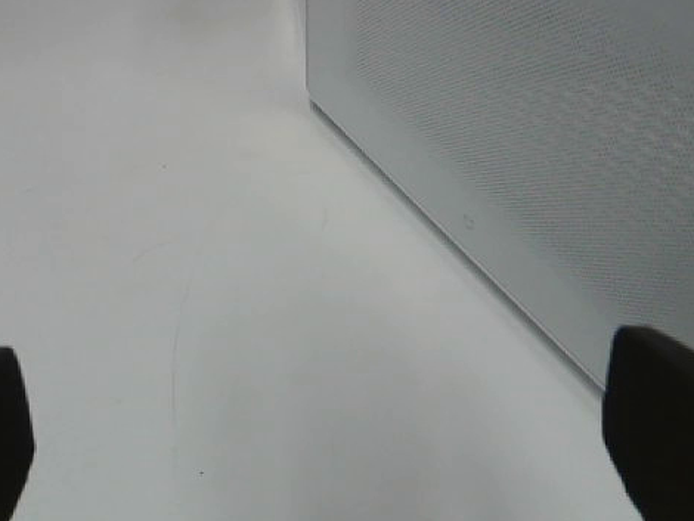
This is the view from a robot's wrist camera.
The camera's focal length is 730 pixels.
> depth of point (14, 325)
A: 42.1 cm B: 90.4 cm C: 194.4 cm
A
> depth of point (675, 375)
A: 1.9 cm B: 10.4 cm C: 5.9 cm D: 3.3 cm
B
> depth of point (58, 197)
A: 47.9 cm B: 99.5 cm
A
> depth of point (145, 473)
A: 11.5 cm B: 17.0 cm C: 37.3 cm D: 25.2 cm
C
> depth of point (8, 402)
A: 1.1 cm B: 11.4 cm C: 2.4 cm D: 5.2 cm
B
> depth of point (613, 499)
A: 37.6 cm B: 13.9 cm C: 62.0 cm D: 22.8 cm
A
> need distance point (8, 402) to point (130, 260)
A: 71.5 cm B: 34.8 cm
B
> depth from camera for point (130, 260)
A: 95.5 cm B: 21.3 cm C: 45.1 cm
C
